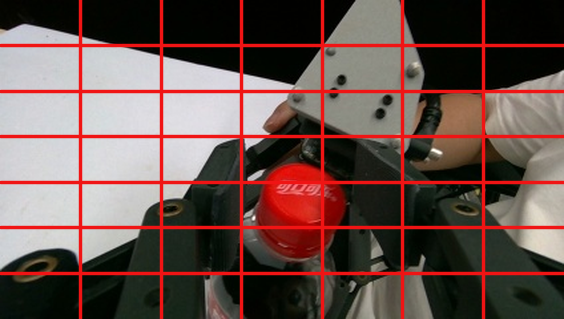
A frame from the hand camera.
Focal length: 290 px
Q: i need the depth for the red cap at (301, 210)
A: 4.0 in
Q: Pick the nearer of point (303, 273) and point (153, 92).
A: point (303, 273)
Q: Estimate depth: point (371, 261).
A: 6.4 in
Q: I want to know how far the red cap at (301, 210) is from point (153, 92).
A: 15.9 in
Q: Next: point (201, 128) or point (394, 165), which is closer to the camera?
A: point (394, 165)
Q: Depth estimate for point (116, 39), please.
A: 36.1 in
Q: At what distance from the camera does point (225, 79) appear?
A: 19.7 in
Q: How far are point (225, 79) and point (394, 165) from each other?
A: 18.1 in
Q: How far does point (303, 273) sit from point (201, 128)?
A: 12.5 in
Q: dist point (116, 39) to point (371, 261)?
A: 41.4 in
